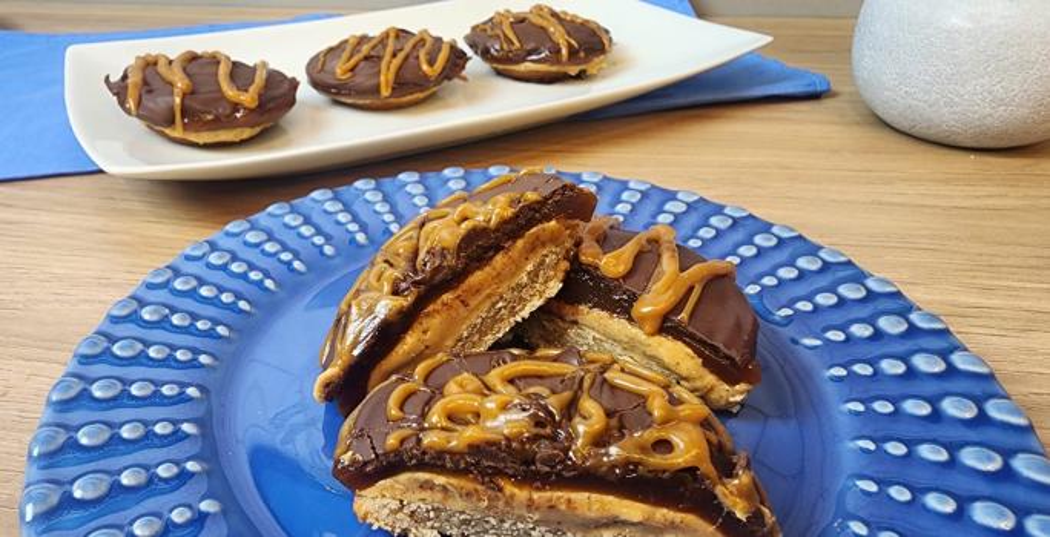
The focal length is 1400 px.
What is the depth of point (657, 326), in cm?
25.1
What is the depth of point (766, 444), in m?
0.244
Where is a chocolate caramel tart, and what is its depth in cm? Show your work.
Position in the image: (453, 280)
Edges: (315, 384), (585, 191)
Span in the image = sqrt((585 - 315)^2 + (384 - 191)^2) = 332 px
Actual span ≈ 6.2 cm
Depth = focal length * actual span / span in the image = 1400 * 6.2 / 332 = 26.1 cm
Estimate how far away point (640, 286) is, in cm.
25.5
